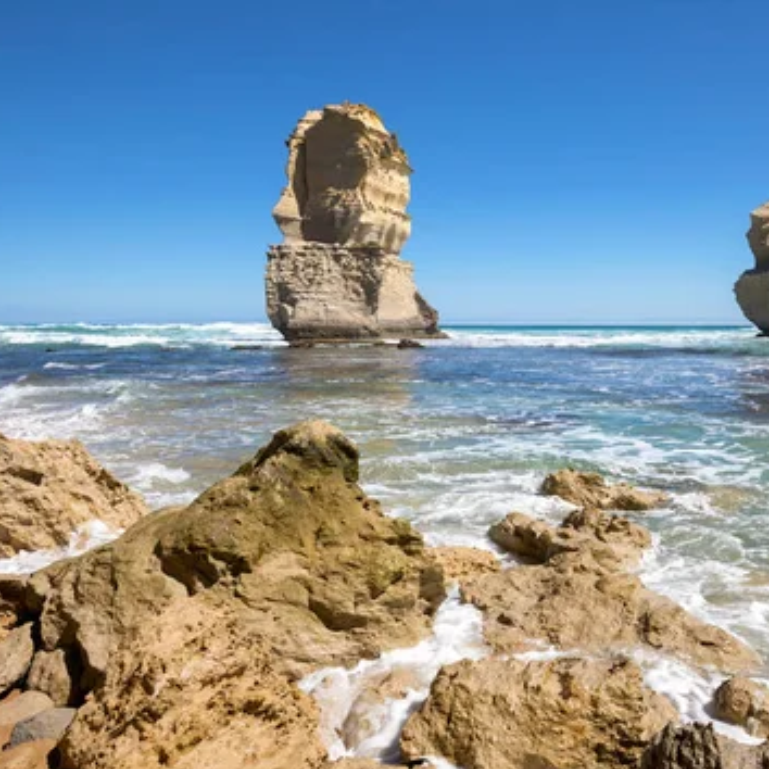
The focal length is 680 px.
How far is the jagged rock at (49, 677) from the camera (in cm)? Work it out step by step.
Edges: (57, 648), (57, 706)
Physical span ≈ 26.5 cm
Span in the image = 706 − 648 = 58 px
Distance from the camera = focal length × physical span ÷ span in the image = 680 × 26.5 ÷ 58 = 310.7 cm
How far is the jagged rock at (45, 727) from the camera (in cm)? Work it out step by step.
Edges: (6, 745), (76, 710)
Physical span ≈ 31.6 cm
Span in the image = √((76 − 6)² + (745 − 710)²) = 78 px
Distance from the camera = focal length × physical span ÷ span in the image = 680 × 31.6 ÷ 78 = 275.5 cm
